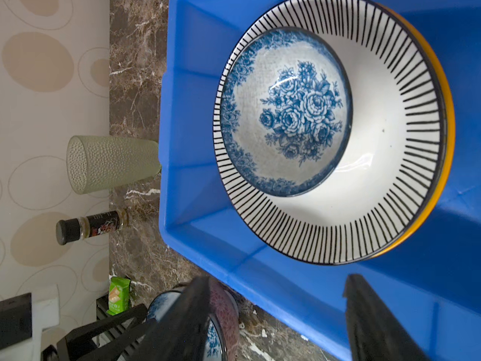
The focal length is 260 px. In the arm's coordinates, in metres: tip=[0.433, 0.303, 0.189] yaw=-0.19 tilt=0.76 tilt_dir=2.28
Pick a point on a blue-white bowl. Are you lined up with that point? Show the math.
Blue-white bowl: at (286, 113)
Where the gripper would land if lowered vertically: (372, 210)
Gap right in the image ≈ -0.075 m
Gap up in the image ≈ 0.072 m
Image right, in the arm's axes = (cos(yaw), sin(yaw)) = (cos(-0.19), sin(-0.19)) = (0.982, -0.189)
Image up, in the arm's axes = (-sin(yaw), cos(yaw)) = (0.189, 0.982)
Move = gap right × image right + gap up × image up = -0.075 × (0.982, -0.189) + 0.072 × (0.189, 0.982) = (-0.060, 0.085) m
New position = tip + move = (0.433, 0.303) + (-0.060, 0.085) = (0.373, 0.388) m
Distance to move = √((-0.060)² + 0.085²) = 0.104 m
Lined up (within 0.02 m)? 0.104 ≥ 0.02, so no
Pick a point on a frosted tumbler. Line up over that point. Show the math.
Frosted tumbler: at (107, 162)
Where the gripper would land if lowered vertically: (372, 210)
Gap right in the image ≈ -0.351 m
Gap up in the image ≈ 0.019 m
Image right, in the arm's axes = (cos(yaw), sin(yaw)) = (cos(-0.19), sin(-0.19)) = (0.982, -0.189)
Image up, in the arm's axes = (-sin(yaw), cos(yaw)) = (0.189, 0.982)
Move = gap right × image right + gap up × image up = -0.351 × (0.982, -0.189) + 0.019 × (0.189, 0.982) = (-0.341, 0.085) m
New position = tip + move = (0.433, 0.303) + (-0.341, 0.085) = (0.092, 0.388) m
Distance to move = √((-0.341)² + 0.085²) = 0.351 m
Already lined up (within 0.02 m)? 0.351 ≥ 0.02, so no
